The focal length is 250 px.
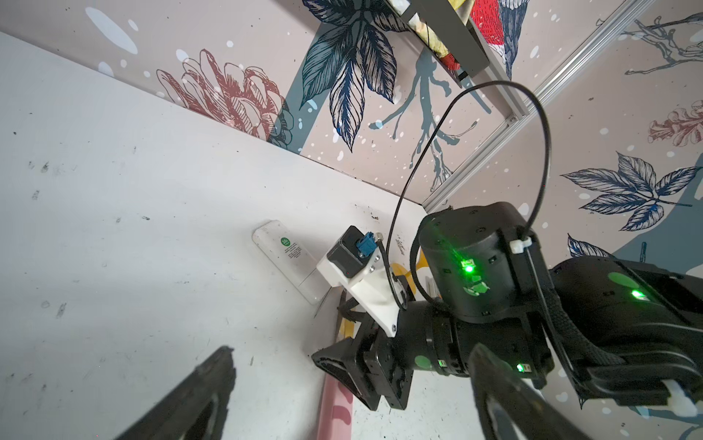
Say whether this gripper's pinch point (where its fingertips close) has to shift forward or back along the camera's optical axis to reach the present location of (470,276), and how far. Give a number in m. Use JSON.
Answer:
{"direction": "forward", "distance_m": 0.070}

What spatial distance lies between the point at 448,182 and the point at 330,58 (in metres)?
0.602

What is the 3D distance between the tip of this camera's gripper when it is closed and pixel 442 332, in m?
0.141

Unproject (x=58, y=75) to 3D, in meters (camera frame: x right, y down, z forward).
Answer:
(-0.393, -0.175, 0.331)

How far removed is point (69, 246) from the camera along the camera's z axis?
0.738 feet

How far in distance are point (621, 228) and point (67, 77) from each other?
106.9 centimetres

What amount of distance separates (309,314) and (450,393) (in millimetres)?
271

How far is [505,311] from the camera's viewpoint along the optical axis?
16.8 centimetres

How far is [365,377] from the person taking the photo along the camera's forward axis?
0.220m

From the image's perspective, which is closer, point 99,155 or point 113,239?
point 113,239

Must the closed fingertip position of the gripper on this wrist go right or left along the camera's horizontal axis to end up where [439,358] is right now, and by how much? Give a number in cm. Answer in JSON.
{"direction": "right", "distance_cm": 7.4}

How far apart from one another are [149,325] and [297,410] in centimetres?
16.2

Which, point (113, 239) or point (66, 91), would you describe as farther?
point (66, 91)

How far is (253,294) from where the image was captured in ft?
0.991

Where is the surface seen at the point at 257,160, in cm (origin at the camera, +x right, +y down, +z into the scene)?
(-18.1, -9.8, 48.4)

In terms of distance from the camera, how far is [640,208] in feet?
1.831

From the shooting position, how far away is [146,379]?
20.2 cm

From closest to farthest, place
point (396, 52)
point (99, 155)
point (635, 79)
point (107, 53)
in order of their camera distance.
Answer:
point (99, 155)
point (107, 53)
point (396, 52)
point (635, 79)

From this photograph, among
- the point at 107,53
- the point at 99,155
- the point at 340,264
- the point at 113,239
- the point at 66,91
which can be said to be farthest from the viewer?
the point at 107,53

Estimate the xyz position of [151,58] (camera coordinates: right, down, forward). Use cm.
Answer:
(-34.1, -25.0, 42.3)

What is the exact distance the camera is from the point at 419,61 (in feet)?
1.942

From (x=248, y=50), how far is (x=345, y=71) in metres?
0.203

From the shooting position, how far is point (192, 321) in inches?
9.73

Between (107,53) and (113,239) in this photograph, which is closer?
(113,239)

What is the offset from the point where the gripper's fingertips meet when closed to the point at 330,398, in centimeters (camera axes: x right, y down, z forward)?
(-2.1, 13.6, 17.5)

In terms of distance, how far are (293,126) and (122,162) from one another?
0.350 metres

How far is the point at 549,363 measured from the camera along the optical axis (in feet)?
0.591
